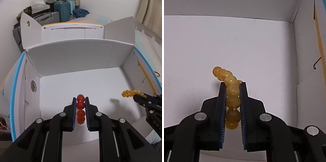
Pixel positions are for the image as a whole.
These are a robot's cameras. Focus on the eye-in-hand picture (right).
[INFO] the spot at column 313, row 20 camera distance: 16 centimeters.
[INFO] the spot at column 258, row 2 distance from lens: 21 centimeters.
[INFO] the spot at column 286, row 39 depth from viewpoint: 24 centimeters.
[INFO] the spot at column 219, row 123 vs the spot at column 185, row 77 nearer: The spot at column 219, row 123.
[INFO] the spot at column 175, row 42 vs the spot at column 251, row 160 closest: The spot at column 251, row 160.
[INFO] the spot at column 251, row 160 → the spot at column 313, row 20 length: 19 centimeters.
